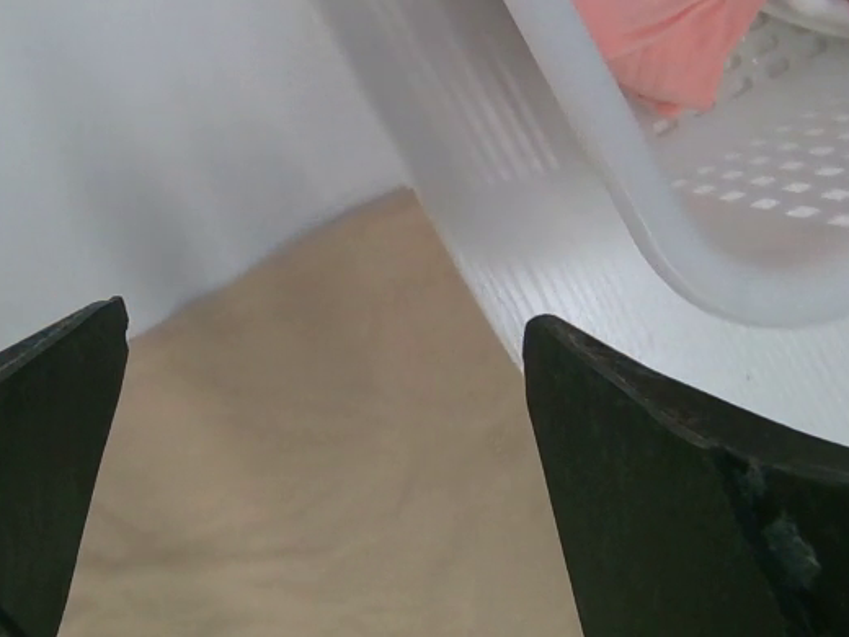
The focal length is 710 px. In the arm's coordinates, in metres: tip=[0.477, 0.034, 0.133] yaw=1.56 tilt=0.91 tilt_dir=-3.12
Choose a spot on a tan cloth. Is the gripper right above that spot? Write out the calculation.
Tan cloth: at (319, 505)
Going straight down, the gripper lands at: (338, 301)
Offset right in the picture ≈ -0.007 m
Offset up in the picture ≈ -0.078 m
Picture right, in the arm's axes = (cos(yaw), sin(yaw)) = (cos(1.56), sin(1.56)) = (0.011, 1.000)
Picture up, in the arm's axes = (-sin(yaw), cos(yaw)) = (-1.000, 0.011)
Move = offset right * picture right + offset up * picture up = -0.007 * (0.011, 1.000) + (-0.078) * (-1.000, 0.011) = (0.078, -0.008) m
New position = tip + move = (0.477, 0.034) + (0.078, -0.008) = (0.555, 0.026) m
Length of the move = sqrt(0.078^2 + (-0.008)^2) = 0.078 m
Lined up (within 0.02 m)? 0.078 >= 0.02, so no
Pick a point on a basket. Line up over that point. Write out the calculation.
Basket: at (818, 191)
Going straight down, the gripper lands at: (338, 301)
Offset right in the picture ≈ 0.134 m
Offset up in the picture ≈ 0.034 m
Picture right, in the arm's axes = (cos(yaw), sin(yaw)) = (cos(1.56), sin(1.56)) = (0.011, 1.000)
Picture up, in the arm's axes = (-sin(yaw), cos(yaw)) = (-1.000, 0.011)
Move = offset right * picture right + offset up * picture up = 0.134 * (0.011, 1.000) + 0.034 * (-1.000, 0.011) = (-0.033, 0.134) m
New position = tip + move = (0.477, 0.034) + (-0.033, 0.134) = (0.444, 0.168) m
Length of the move = sqrt((-0.033)^2 + 0.134^2) = 0.138 m
Lined up to begin with (within 0.02 m)? 0.138 >= 0.02, so no
